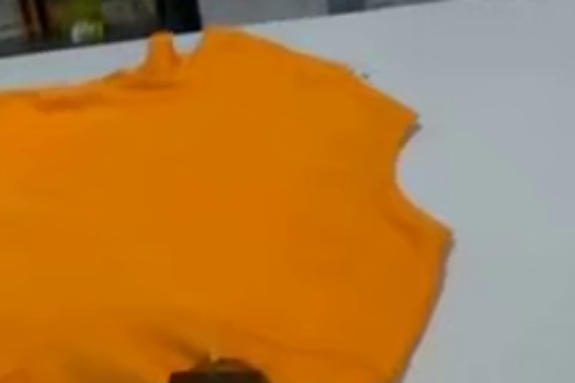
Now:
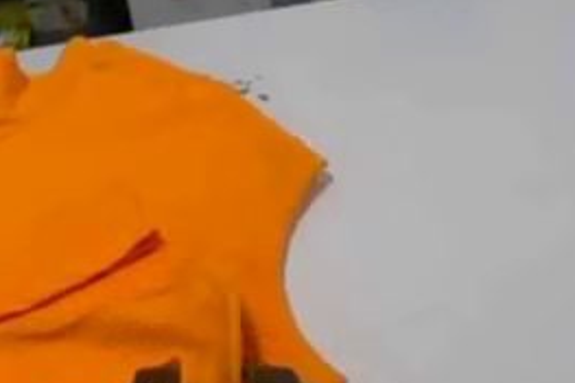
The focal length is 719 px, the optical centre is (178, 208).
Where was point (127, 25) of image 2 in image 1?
[195, 19]
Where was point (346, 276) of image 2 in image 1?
[437, 184]
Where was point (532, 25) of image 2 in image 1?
[564, 29]
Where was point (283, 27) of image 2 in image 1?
[371, 25]
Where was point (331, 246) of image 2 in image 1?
[425, 167]
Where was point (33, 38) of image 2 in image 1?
[106, 28]
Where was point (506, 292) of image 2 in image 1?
[539, 191]
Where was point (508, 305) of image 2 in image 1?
[540, 198]
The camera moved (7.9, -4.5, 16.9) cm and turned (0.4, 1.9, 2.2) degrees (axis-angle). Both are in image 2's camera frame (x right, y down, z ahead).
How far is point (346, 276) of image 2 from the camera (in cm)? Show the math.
Same point in image 1: (437, 184)
Lens distortion: small
With the camera's turn undone = (437, 184) rotated by (-0.4, -1.9, -2.2) degrees = (409, 180)
Parallax in y = 180 - 276 = -96 px
Pixels from centre = 180 - 208 = -28 px
Depth = (focal length * move down - pixels from centre * move ahead) / parallax = (719 * (-4.5) - (-28) * 16.9) / (-96) = (-3235.5 - (-473.2)) / (-96) = -2762.3 / (-96) = 28.8 cm
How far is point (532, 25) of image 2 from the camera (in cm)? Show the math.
Same point in image 1: (564, 29)
Lens distortion: small
With the camera's turn undone = (564, 29) rotated by (-0.4, -1.9, -2.2) degrees = (526, 23)
Parallax in x = 526 - 532 = -6 px, too small to triangulate
Estimated depth ~ 44.6 cm
